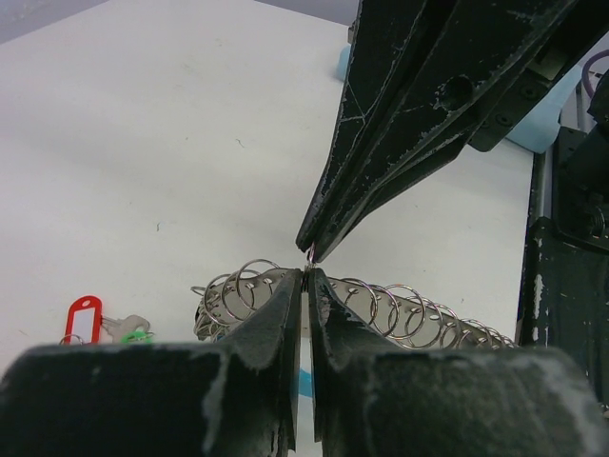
ok so pixel 216,42 and pixel 61,143, which one is further away from the camera in this shot
Tell me briefly.
Comparing pixel 216,42 with pixel 61,143, the object at greater depth is pixel 216,42.
Distance, pixel 61,143 to pixel 438,158? Tell me briefly.
The direct distance between pixel 61,143 and pixel 438,158 works out to 39.8 cm.
Depth estimate for pixel 368,134, please. Tell me briefly.
In camera coordinates, pixel 368,134 has a depth of 11.5 cm.
Pixel 138,186 nearer to the lens than pixel 438,158?
No.
